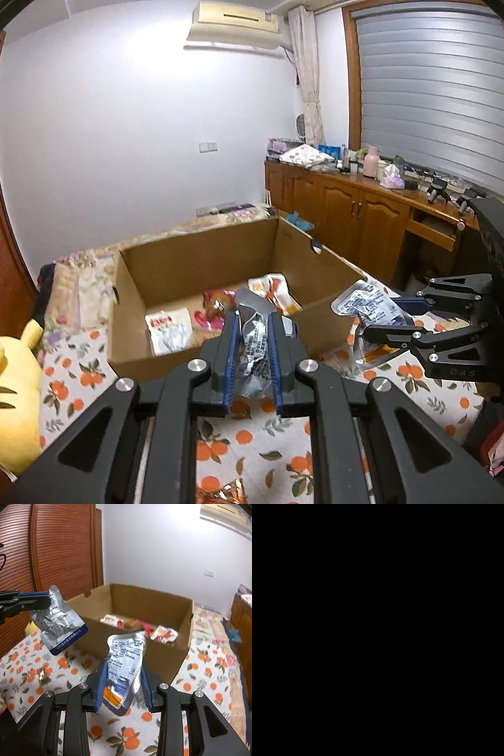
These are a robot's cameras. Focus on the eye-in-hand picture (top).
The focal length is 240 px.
**Depth comparison between pixel (72, 387) and the open cardboard box at (220, 264): which is farther?
(A) the open cardboard box at (220, 264)
(B) pixel (72, 387)**
(A) the open cardboard box at (220, 264)

**I need to know: is pixel (220, 88) nearer the camera than pixel (414, 247) is?
(A) No
(B) Yes**
(A) No

**Now determine: pixel (222, 443) or pixel (74, 323), which is farther from the camera?
(A) pixel (74, 323)
(B) pixel (222, 443)**
(A) pixel (74, 323)

**Pixel (220, 88) and the open cardboard box at (220, 264): distance?
(A) 196.2 centimeters
(B) 302.2 centimeters
(C) 465.4 centimeters**
(A) 196.2 centimeters

**Between pixel (216, 305) and pixel (414, 247), what's the distance?
(A) 609.3 centimeters
(B) 145.1 centimeters
(C) 377.6 centimeters
(D) 234.0 centimeters**
(B) 145.1 centimeters

**Are the camera and pixel (216, 305) separated by more than 20 centimeters?
(A) No
(B) Yes**
(B) Yes

**Length of the straight line joining pixel (236, 236) and pixel (74, 323)?
(A) 67.8 centimeters
(B) 38.1 centimeters**
(A) 67.8 centimeters

